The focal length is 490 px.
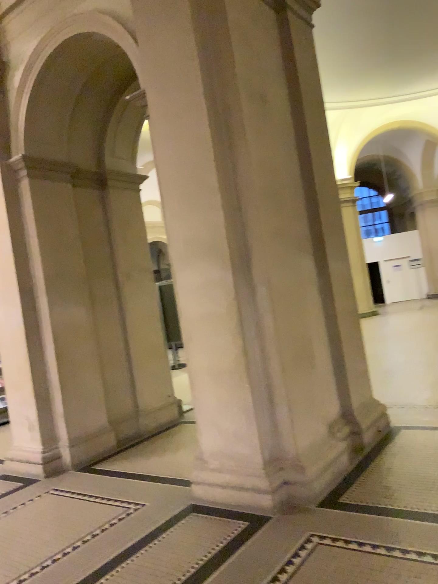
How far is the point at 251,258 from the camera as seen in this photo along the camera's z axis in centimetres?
346

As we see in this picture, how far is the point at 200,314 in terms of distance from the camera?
3570mm

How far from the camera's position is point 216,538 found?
3035mm

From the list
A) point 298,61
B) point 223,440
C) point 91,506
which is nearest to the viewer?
point 223,440

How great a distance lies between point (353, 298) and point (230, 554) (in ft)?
9.13

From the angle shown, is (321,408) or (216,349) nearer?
(216,349)

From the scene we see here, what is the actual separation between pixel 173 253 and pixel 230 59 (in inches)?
57.3

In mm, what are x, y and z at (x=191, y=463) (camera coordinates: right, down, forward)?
(-238, 1607, 4395)

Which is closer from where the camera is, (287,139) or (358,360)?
(287,139)

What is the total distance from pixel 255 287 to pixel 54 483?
273 cm

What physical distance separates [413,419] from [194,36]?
3.82m

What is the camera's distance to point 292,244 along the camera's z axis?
149 inches

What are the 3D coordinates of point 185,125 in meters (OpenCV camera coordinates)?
(-0.24, -1.17, 3.54)

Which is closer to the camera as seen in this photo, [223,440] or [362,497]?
[362,497]

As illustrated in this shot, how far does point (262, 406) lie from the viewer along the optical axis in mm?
3447

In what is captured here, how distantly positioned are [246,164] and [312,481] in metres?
2.27

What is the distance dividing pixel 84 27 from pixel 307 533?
4296 mm

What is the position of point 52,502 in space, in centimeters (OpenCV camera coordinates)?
(-137, 180, 403)

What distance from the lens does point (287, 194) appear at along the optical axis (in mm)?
3846

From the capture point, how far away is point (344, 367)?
4.35 meters

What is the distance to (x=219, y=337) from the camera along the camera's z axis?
3.50 meters

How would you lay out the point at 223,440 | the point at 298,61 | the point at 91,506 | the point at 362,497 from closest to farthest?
1. the point at 362,497
2. the point at 223,440
3. the point at 91,506
4. the point at 298,61

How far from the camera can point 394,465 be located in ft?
12.1
